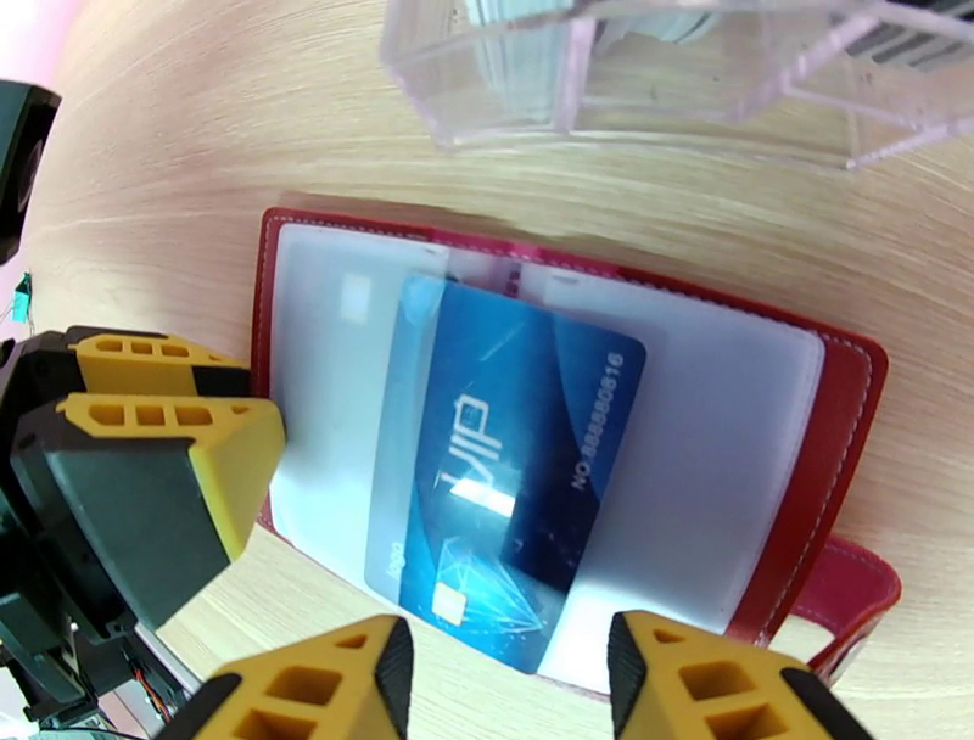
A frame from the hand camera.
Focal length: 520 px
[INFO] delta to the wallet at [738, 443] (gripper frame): right: 4 centimetres, up: 4 centimetres, forward: 1 centimetre
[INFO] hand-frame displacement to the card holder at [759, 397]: right: 4 centimetres, up: 4 centimetres, forward: 2 centimetres
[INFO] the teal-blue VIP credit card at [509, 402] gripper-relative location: left: 0 centimetres, up: 3 centimetres, forward: 3 centimetres
